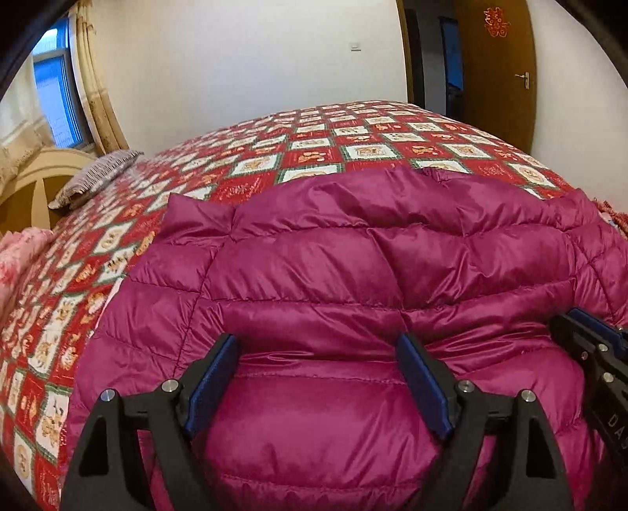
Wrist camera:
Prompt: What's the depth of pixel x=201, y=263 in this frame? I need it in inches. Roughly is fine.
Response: 5

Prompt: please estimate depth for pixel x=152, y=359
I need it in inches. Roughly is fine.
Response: 4

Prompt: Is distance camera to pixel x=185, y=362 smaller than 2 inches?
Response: no

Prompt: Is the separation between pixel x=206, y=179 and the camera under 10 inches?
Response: no

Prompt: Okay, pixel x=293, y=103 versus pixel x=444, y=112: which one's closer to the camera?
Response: pixel x=293, y=103

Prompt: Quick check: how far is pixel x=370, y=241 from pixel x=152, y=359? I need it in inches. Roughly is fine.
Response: 5

